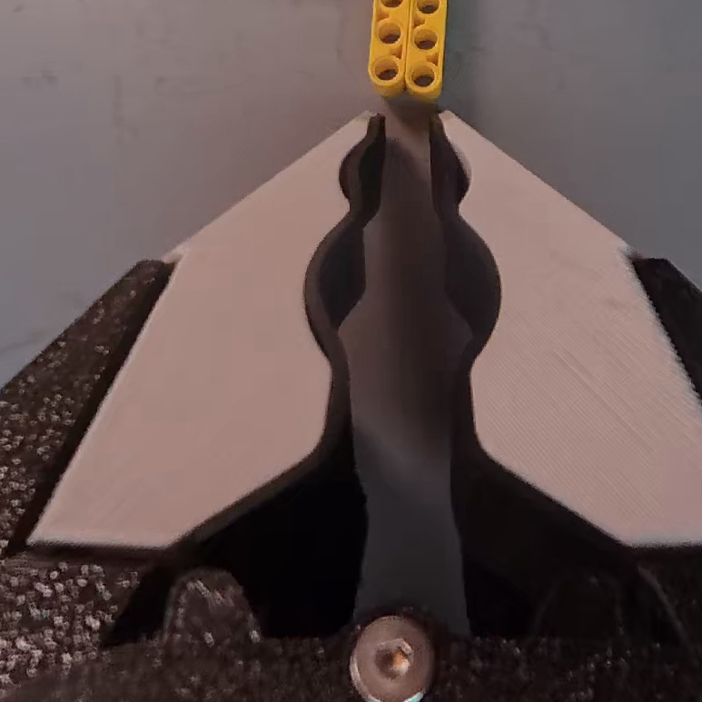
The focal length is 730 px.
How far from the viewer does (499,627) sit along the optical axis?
14.9 cm

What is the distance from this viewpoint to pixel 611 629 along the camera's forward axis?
62 millimetres

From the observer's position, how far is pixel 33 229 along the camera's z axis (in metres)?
0.160

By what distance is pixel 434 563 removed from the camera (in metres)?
0.151

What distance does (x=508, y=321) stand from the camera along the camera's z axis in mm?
87

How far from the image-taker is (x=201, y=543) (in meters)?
0.070
